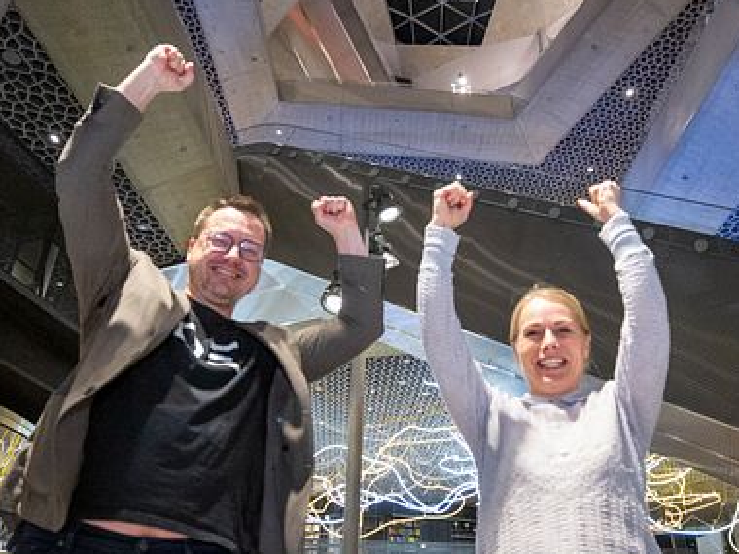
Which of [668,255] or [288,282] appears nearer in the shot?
[668,255]

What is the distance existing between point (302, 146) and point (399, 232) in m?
2.76

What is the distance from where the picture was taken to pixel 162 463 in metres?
1.28

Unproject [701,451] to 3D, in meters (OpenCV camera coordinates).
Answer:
(2.57, 1.36, 5.25)

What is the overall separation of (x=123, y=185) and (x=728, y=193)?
621 cm

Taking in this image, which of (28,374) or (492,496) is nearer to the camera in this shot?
(492,496)

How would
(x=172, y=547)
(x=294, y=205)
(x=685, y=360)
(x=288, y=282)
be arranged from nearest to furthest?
(x=172, y=547) → (x=685, y=360) → (x=294, y=205) → (x=288, y=282)

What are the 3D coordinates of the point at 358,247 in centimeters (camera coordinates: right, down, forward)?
(-3, -7, 180)

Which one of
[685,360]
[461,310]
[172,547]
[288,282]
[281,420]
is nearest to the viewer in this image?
[172,547]

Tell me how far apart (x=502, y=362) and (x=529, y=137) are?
11.0ft

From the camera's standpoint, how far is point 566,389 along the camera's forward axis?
1644 mm

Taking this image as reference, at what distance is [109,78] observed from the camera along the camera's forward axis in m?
6.28

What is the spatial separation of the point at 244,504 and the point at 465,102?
793cm

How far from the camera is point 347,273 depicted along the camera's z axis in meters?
1.78

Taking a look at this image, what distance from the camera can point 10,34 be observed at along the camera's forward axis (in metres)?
5.92

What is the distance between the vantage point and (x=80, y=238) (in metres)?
1.47

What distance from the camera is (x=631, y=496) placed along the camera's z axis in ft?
4.55

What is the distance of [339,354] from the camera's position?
1.71m

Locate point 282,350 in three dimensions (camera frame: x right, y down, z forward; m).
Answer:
(-0.19, 0.17, 1.56)

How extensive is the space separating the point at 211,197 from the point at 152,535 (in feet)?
21.2

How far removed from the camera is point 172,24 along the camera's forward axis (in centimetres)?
632

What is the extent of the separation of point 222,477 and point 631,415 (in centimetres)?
89

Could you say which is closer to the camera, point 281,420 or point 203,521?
point 203,521
